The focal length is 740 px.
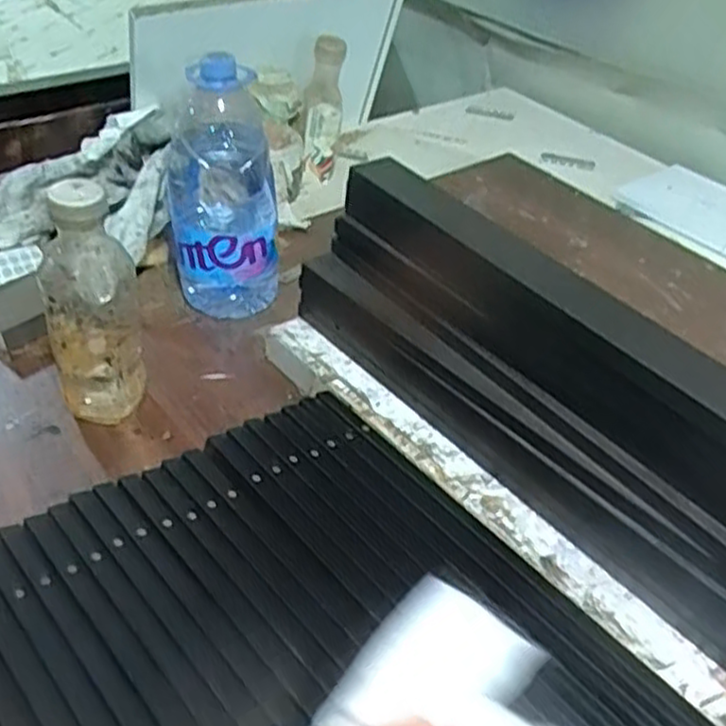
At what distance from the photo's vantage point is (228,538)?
0.54m

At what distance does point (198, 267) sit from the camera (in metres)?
0.72

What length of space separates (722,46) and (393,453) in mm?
812

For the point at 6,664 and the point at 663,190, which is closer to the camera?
the point at 6,664

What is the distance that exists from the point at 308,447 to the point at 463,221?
0.21m

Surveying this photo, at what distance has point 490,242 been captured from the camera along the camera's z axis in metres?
0.53

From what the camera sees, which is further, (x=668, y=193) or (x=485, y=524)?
(x=668, y=193)

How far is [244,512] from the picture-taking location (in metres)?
0.55

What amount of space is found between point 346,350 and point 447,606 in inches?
11.69

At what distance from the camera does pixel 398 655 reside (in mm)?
416

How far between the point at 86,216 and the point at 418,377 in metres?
0.28

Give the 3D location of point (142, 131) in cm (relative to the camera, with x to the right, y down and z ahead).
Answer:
(-22.9, -24.0, 77.2)

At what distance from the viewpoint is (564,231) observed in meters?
0.91

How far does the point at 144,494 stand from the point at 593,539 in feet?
1.06

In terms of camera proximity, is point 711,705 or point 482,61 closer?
point 711,705

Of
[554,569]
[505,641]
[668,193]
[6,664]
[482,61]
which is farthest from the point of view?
[482,61]

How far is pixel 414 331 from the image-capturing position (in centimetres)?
58.0

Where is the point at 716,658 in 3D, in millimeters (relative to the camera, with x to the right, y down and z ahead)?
(225, 188, 475)

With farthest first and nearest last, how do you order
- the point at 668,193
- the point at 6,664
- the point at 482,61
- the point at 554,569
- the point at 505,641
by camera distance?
1. the point at 482,61
2. the point at 668,193
3. the point at 554,569
4. the point at 6,664
5. the point at 505,641

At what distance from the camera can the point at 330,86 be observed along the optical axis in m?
0.93

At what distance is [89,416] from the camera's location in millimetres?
644

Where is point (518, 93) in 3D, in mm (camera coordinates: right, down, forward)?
(265, -460, 1268)

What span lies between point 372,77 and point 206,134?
0.45 metres
